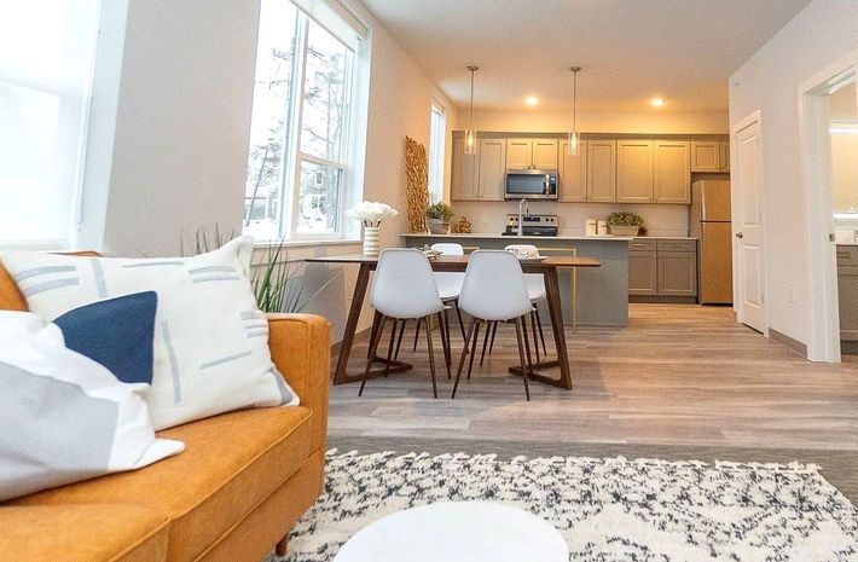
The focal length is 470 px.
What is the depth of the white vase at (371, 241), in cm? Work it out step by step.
Opposite edges: (371, 226), (371, 256)
True size ≈ 21.2 cm
Size in pixels = 256 - 226 = 30 px
Depth = focal length * true size / size in pixels = 470 * 21.2 / 30 = 332.1 cm
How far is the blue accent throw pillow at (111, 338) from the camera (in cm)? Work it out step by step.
Opposite edges: (53, 322), (155, 322)
True size ≈ 20.2 cm
Size in pixels = 155 - 53 = 102 px
Depth = focal length * true size / size in pixels = 470 * 20.2 / 102 = 93.1 cm
